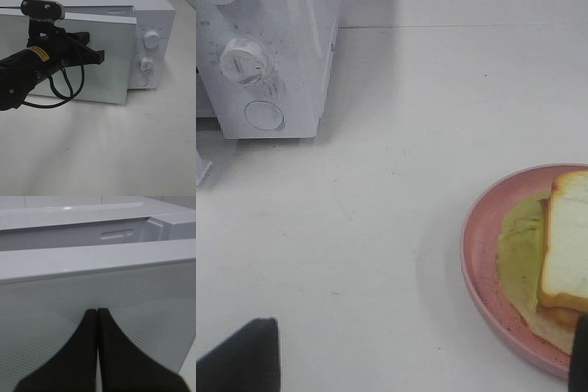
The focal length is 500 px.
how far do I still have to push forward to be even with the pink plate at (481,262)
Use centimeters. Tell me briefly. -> 28.6 cm or so.
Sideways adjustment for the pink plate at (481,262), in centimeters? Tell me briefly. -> Looks like 5.4 cm to the right.
